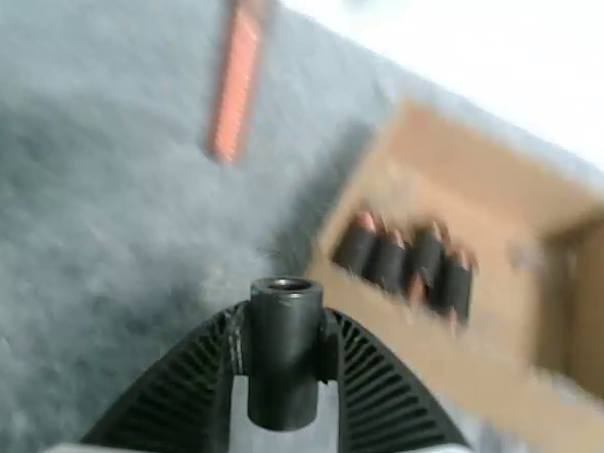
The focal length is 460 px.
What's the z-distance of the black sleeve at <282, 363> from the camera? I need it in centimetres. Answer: 11.3 cm
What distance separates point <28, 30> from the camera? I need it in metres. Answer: 0.328 m
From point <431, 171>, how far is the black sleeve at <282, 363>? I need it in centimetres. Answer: 24.4 cm
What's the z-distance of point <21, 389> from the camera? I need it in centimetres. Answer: 17.2 cm
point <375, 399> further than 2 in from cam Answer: Yes
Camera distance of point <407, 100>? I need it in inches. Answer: 11.7 in
